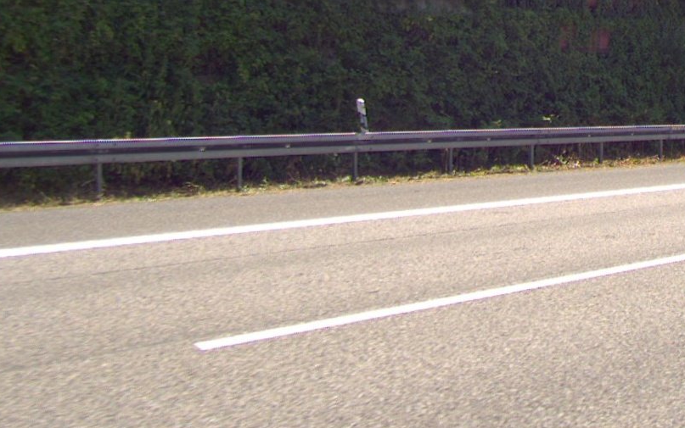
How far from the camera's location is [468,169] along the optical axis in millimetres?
15566

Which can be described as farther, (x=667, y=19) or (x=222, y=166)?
(x=667, y=19)

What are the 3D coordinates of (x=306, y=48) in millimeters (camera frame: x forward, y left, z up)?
(16409, 689, 3054)

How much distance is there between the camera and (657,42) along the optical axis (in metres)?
21.8

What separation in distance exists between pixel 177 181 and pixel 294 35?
3690 millimetres

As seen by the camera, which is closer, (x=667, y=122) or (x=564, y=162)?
(x=564, y=162)

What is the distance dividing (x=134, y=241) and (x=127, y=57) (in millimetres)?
7325

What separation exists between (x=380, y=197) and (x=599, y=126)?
6871 millimetres

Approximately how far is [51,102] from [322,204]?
5.52 meters

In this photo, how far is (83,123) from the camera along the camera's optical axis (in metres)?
14.4

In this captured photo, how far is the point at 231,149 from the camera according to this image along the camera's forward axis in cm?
1294

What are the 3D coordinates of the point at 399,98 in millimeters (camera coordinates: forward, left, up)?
(17282, -1158, 2257)

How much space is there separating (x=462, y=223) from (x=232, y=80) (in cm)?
801

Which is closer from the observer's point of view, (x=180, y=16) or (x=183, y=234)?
(x=183, y=234)

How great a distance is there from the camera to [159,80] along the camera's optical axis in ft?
49.0

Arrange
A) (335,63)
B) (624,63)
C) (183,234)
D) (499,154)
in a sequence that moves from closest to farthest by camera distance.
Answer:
1. (183,234)
2. (335,63)
3. (499,154)
4. (624,63)

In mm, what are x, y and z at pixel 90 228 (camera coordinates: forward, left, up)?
(9585, 2562, -103)

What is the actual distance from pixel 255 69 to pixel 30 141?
13.5 feet

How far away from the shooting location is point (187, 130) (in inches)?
593

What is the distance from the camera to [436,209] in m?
10.4

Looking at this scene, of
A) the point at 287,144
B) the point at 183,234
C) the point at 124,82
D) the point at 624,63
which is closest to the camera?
the point at 183,234

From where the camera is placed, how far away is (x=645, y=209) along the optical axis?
33.0 feet

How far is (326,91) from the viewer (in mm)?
16602
